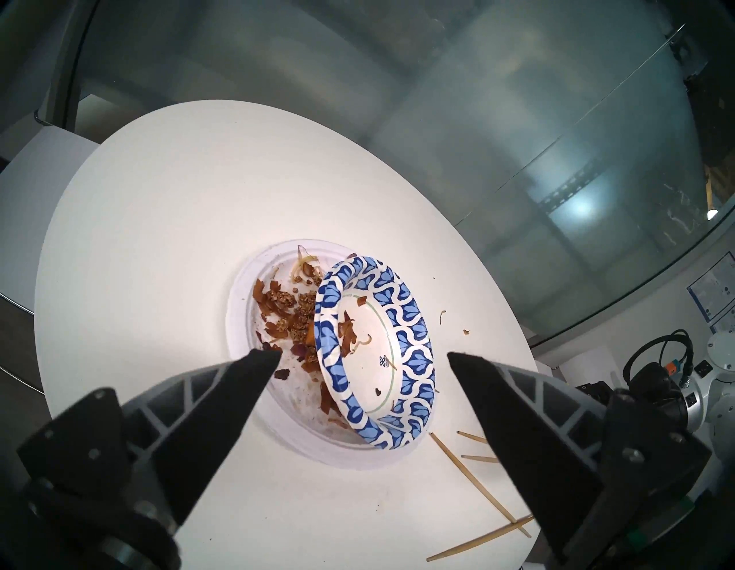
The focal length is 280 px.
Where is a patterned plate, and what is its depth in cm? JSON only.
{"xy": [381, 384], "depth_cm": 30.2}
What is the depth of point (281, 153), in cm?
45.8
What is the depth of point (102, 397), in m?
0.052
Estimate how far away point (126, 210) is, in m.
0.230
